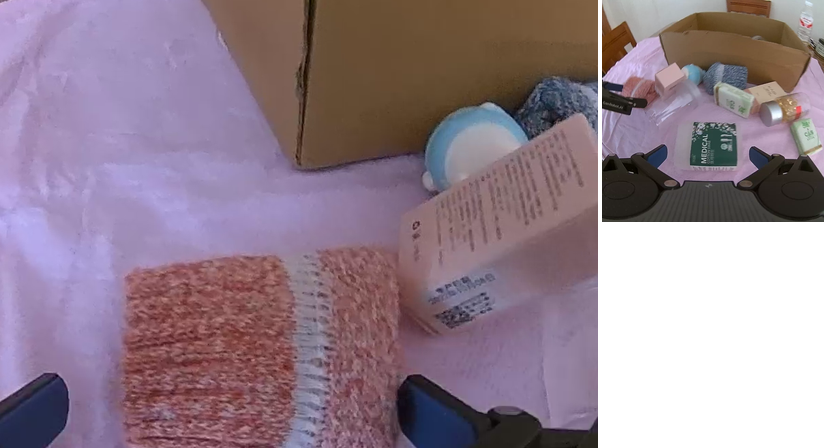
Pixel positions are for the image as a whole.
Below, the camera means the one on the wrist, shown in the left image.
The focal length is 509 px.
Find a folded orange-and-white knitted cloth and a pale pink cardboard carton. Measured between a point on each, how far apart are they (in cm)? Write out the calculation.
Folded orange-and-white knitted cloth: pixel (263, 363), depth ≈ 13.1 cm
Pale pink cardboard carton: pixel (522, 224), depth ≈ 12.5 cm
Difference across the image ≈ 8.1 cm
Depth difference = 13.1 − 12.5 = 0.6 cm
Straight-line distance = √(difference across the image² + depth difference²) = √(8.1² + 0.6²) = 8.1 cm
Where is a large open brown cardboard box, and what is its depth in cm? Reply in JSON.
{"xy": [437, 27], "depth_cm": 16.2}
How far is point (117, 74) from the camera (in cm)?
26.5
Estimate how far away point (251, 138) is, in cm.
22.9
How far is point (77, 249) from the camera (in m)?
0.19
